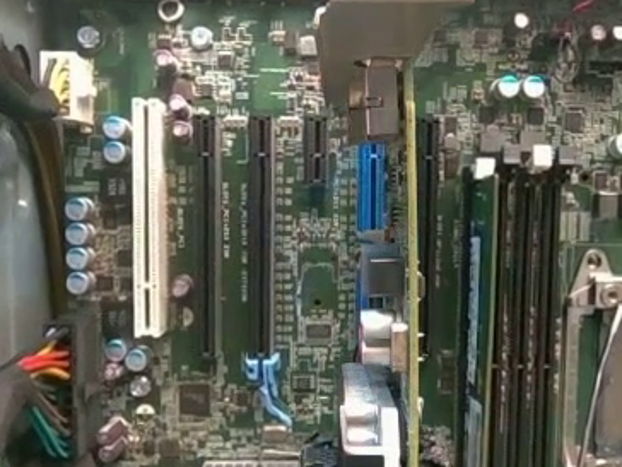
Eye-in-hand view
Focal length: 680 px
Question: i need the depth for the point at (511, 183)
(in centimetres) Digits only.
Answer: 24.8

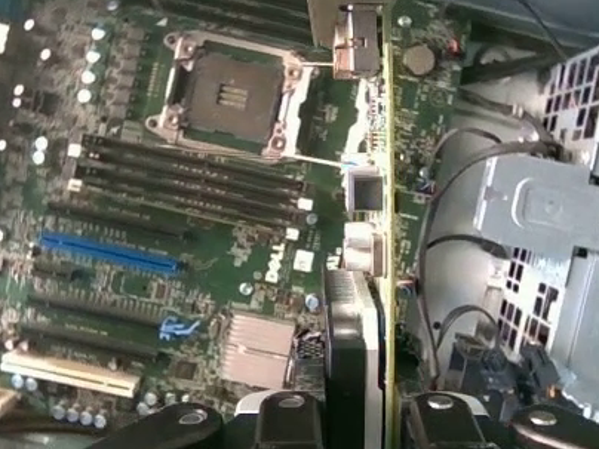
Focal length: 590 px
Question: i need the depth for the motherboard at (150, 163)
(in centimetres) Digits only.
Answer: 38.0

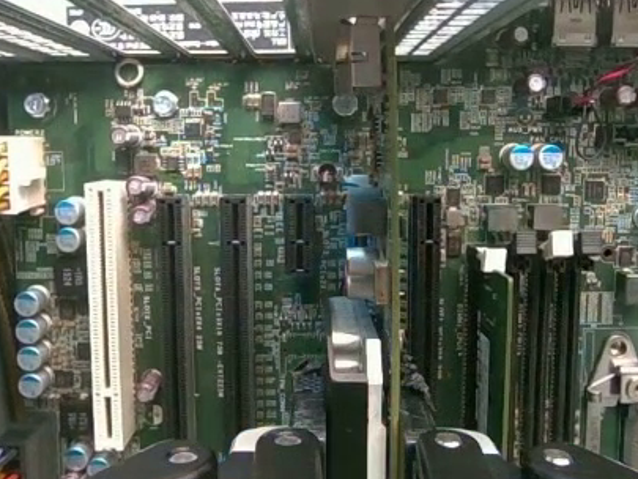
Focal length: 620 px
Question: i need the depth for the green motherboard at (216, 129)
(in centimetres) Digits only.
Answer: 20.0

